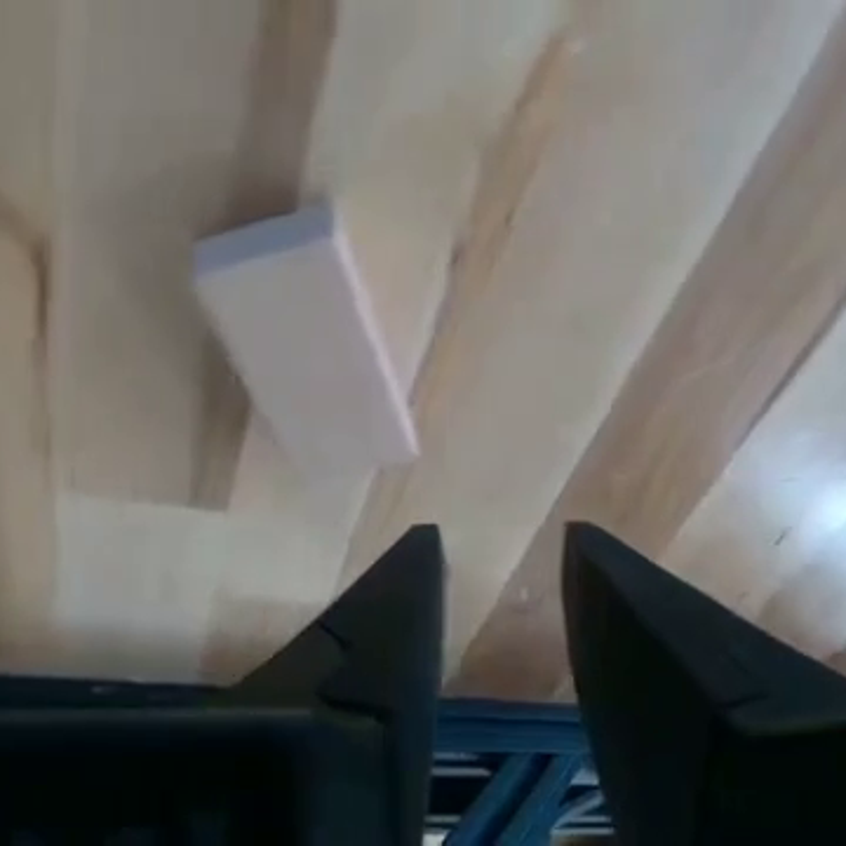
1. What gripper opening do I need for the flat tan block located at (306,330)?
A. 36 millimeters
B. 127 millimeters
C. 68 millimeters
A
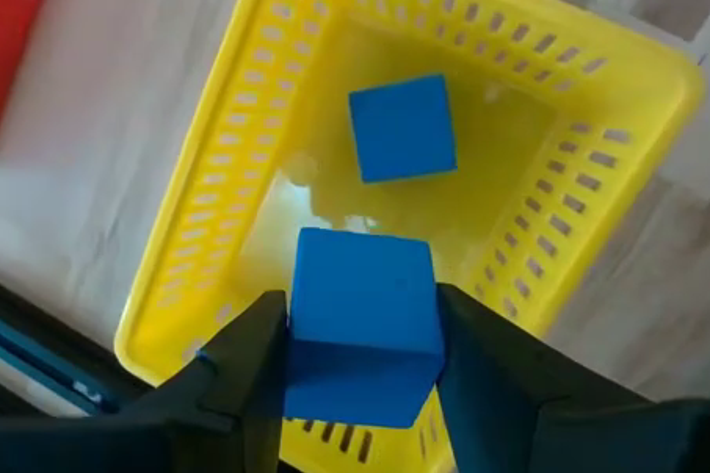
2. What gripper opening do I need for the blue cube located at (364,324)?
A. 28 millimeters
B. 14 millimeters
C. 56 millimeters
A
